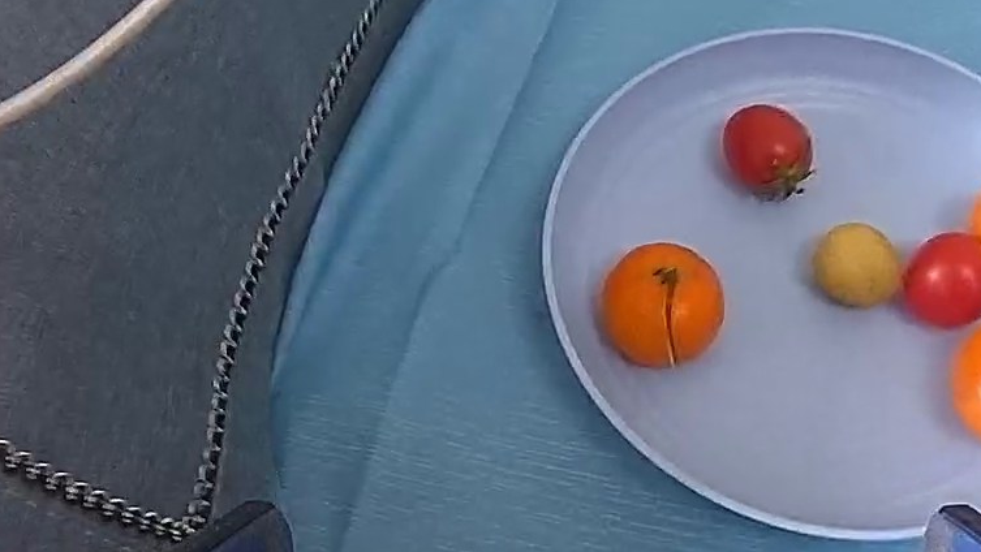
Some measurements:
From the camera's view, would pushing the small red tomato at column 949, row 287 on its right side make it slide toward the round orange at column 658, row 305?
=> Yes.
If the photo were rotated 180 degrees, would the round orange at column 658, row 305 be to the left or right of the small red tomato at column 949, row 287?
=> Right.
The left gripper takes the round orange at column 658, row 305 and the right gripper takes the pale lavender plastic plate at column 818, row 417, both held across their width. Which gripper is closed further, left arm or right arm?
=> Left arm.
